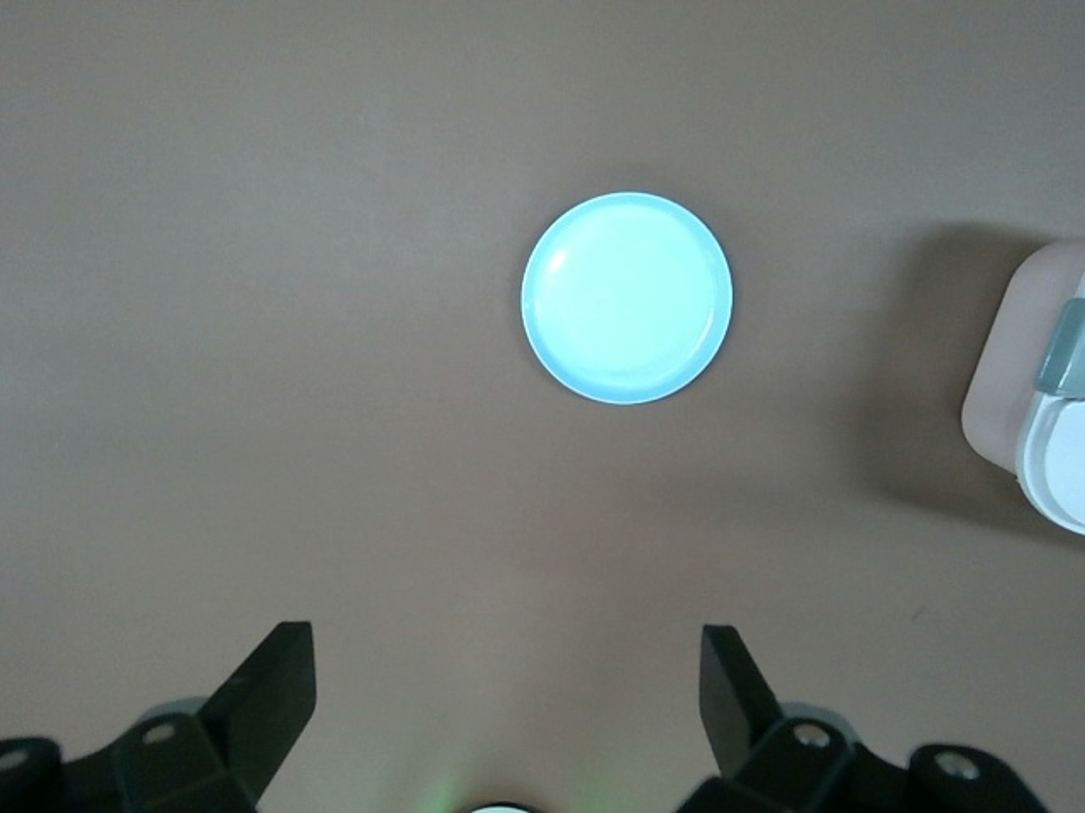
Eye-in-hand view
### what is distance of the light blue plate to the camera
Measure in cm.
Around 58.9 centimetres

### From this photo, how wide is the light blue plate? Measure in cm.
Around 18.5 centimetres

